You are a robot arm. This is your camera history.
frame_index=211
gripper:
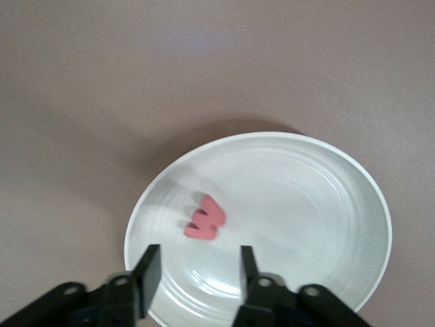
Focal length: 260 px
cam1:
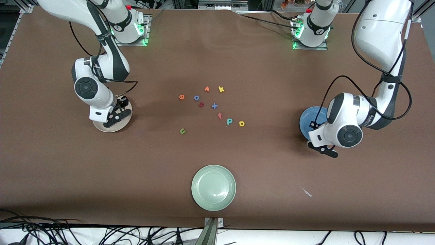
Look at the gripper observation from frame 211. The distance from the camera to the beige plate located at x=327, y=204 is 202mm.
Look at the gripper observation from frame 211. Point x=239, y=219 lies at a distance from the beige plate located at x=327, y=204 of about 69mm.
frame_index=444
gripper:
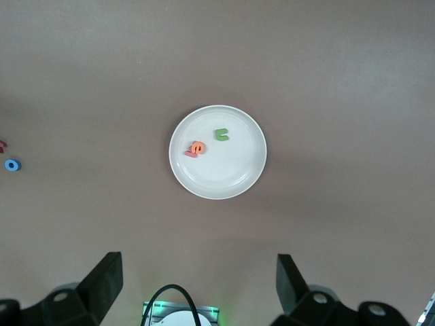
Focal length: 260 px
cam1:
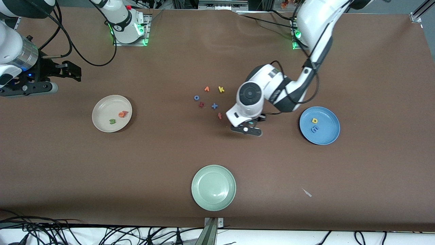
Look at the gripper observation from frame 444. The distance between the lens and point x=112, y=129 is 530mm.
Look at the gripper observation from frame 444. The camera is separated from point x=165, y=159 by 555mm.
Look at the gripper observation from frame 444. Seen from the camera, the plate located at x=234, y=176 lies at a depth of 571mm.
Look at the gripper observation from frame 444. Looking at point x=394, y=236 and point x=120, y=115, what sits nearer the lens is point x=120, y=115.
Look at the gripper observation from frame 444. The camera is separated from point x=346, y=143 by 566mm.
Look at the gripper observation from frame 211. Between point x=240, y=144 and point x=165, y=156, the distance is 56mm.
